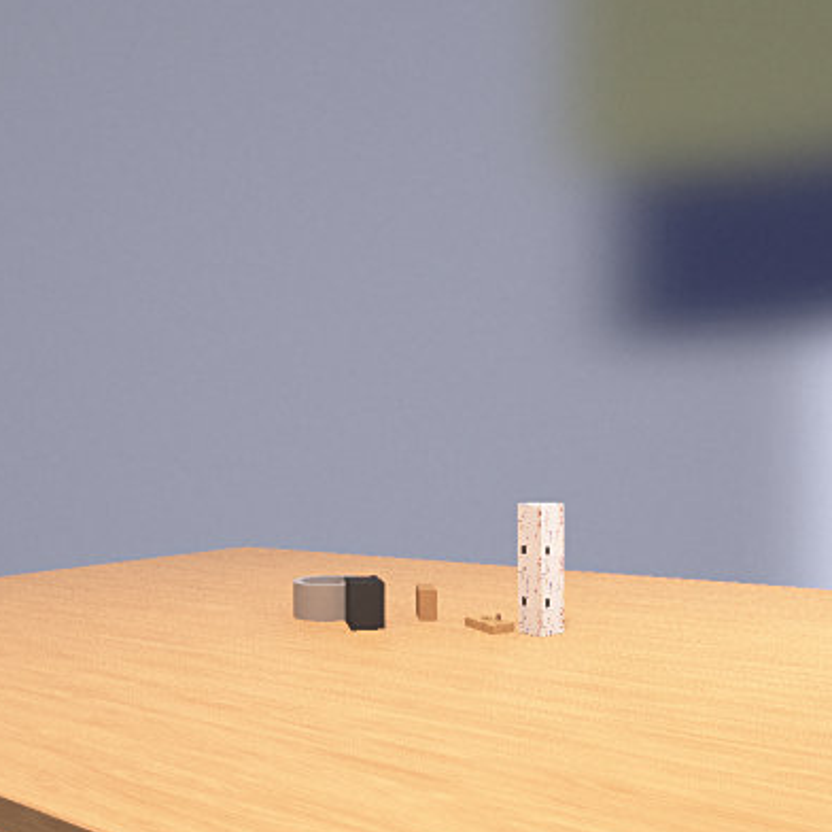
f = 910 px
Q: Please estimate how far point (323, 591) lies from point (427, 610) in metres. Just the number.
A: 0.138
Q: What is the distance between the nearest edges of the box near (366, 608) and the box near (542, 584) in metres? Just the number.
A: 0.166
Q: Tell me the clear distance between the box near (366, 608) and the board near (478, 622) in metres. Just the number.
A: 0.101
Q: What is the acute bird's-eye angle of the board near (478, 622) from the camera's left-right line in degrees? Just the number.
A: 63
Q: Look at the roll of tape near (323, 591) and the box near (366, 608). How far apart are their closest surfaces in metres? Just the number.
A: 0.011
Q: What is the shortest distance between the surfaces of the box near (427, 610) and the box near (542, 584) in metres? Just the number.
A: 0.132
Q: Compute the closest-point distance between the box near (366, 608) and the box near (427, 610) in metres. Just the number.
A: 0.052
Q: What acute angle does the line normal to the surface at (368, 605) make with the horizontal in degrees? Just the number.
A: 0
